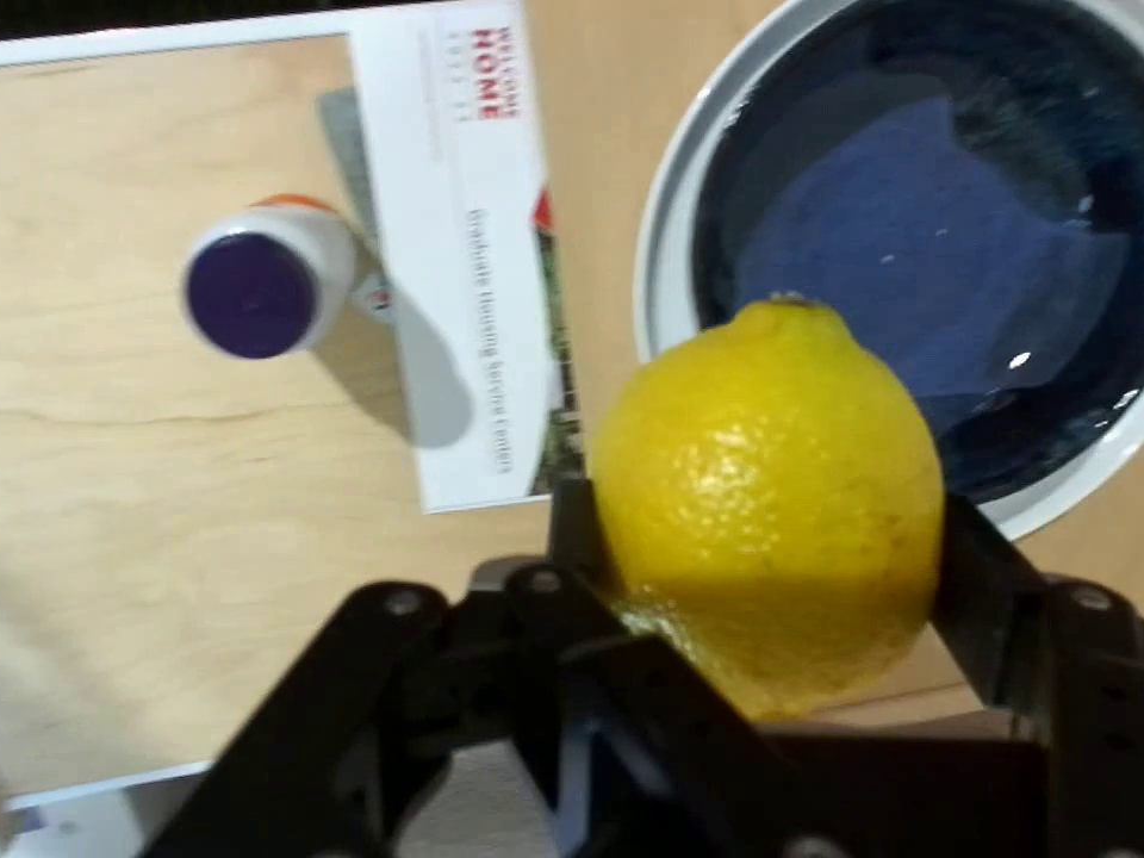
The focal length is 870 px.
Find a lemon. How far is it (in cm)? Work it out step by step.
Position in the image: (762, 451)
Opposite edges: (642, 368), (901, 656)
Span in pixels = sqrt((901 - 642)**2 + (656 - 368)**2) = 387 px
Physical span ~ 6.9 cm
Distance from the camera = focal length * physical span / span in pixels = 870 * 6.9 / 387 = 15.5 cm
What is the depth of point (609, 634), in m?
0.111
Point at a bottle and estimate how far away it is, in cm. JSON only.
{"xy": [280, 263], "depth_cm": 27.5}
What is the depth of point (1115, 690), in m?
0.098
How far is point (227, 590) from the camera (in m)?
0.423
